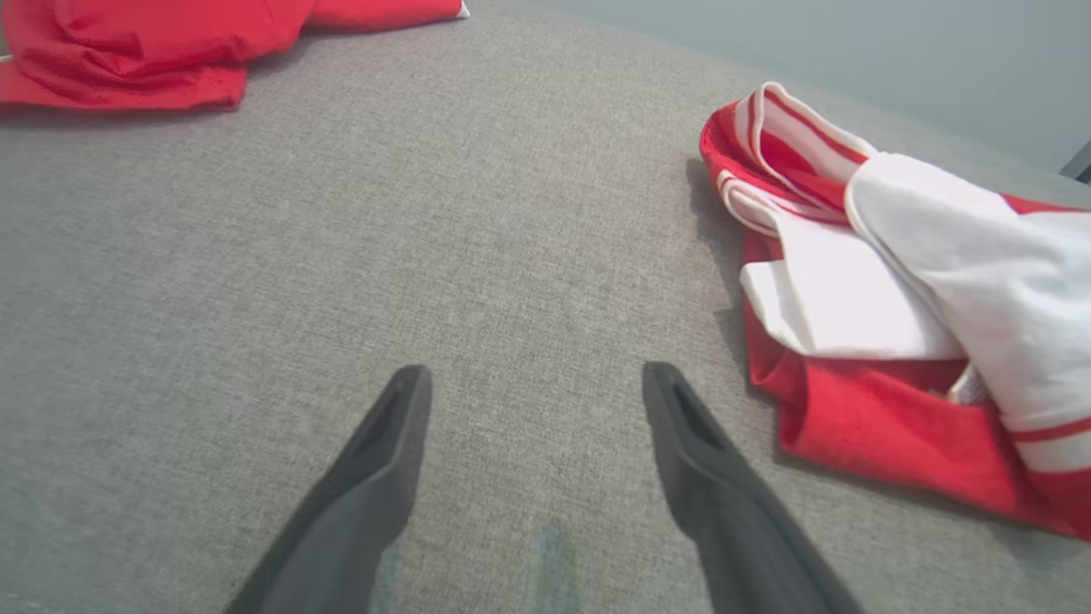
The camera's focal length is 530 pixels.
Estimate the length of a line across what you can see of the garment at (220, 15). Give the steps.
Physical size ~ 21.6 cm
Edge pixels: (2, 24), (462, 6)
Size in pixels = sqrt((462 - 2)**2 + (24 - 6)**2) = 460 px
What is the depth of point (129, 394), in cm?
14.3
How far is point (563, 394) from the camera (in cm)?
16.2
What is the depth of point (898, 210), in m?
0.17
